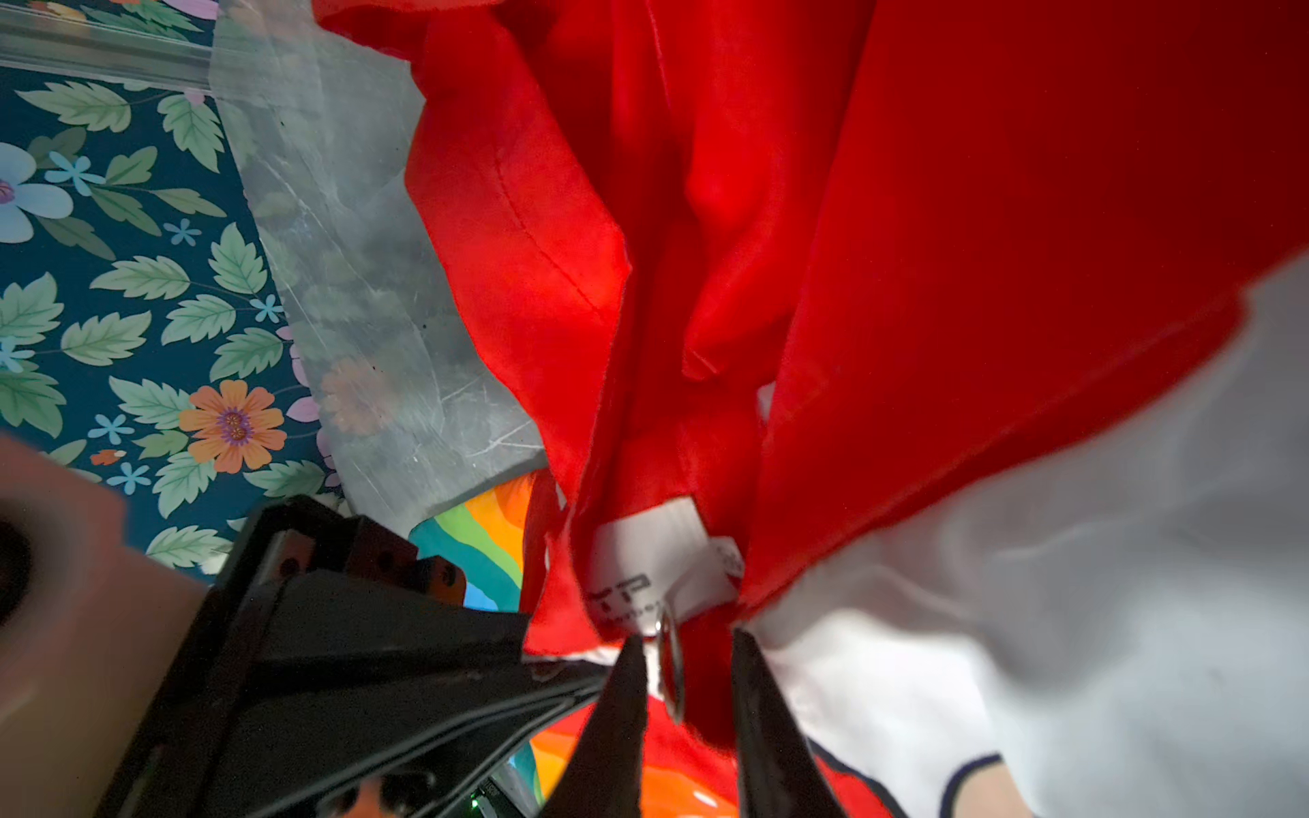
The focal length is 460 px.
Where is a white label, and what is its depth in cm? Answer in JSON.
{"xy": [656, 560], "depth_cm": 9.4}
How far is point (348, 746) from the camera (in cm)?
9.3
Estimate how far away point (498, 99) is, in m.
0.11
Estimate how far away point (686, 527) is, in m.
0.09
